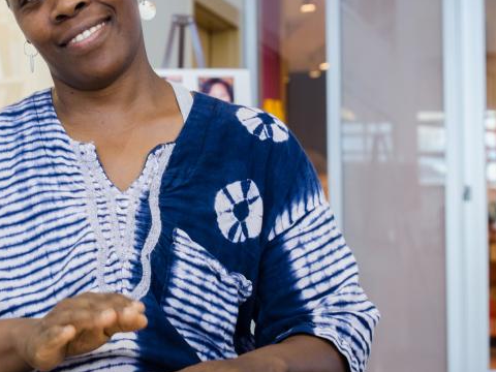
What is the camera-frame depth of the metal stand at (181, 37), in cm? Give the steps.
Opposite edges: (182, 13), (182, 68)
True size across the view: about 23.3 cm
Size in the image = 68 - 13 = 55 px
Focal length: about 1000 px
Depth = focal length * true size / size in the image = 1000 * 23.3 / 55 = 423.6 cm
